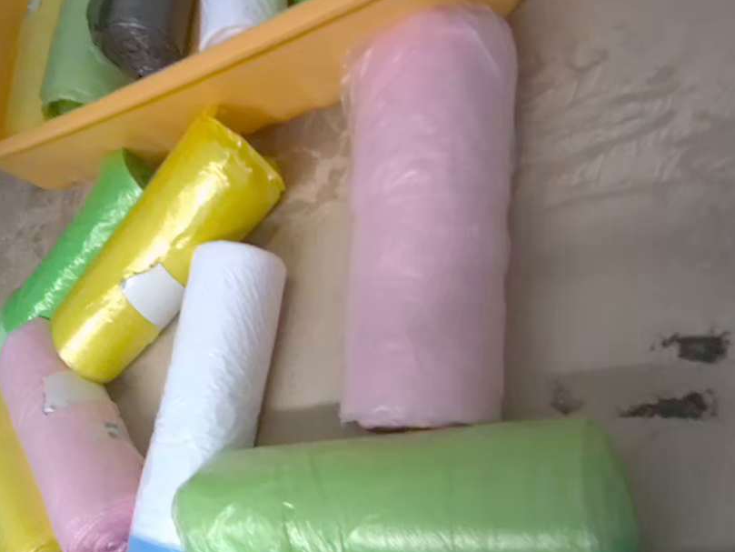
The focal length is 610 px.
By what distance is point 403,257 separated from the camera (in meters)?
0.210

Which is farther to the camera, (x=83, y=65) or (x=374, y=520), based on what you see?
(x=83, y=65)

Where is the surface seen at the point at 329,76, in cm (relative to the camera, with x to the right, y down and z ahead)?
(-1.8, -7.4, 26.8)

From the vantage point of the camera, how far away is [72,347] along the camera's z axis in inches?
11.26

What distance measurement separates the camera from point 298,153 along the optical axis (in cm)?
30.9

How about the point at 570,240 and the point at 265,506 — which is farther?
the point at 570,240

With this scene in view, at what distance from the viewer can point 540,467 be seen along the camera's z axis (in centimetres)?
17.1

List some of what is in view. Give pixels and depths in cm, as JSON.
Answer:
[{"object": "orange-yellow storage box", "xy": [264, 84], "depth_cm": 26.8}]

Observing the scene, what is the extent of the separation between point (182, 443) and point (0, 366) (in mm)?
148

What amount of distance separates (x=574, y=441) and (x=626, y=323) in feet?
0.198

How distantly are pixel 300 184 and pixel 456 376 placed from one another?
0.140 m

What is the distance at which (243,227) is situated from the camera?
28.9cm

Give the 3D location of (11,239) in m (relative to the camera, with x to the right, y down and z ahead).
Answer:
(-0.270, -0.029, 0.428)

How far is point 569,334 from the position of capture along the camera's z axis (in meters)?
0.225

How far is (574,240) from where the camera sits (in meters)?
0.236

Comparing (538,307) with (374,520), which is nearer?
(374,520)

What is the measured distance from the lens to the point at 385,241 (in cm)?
21.4
